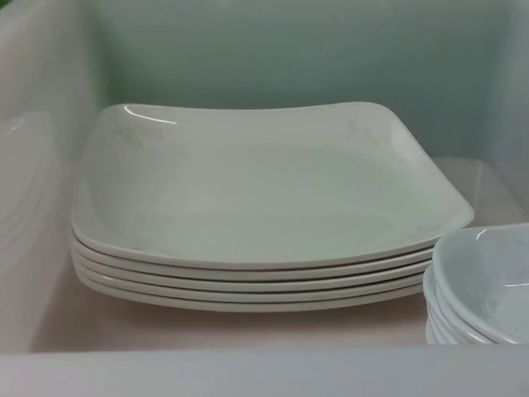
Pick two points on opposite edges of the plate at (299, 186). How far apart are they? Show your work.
Real size: about 22.2 cm
Edges: (78, 188), (452, 185)
Size in the image = sqrt((452 - 78)^2 + (188 - 185)^2) = 374 px
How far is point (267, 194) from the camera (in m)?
0.456
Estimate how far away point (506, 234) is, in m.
0.347
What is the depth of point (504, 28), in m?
0.538
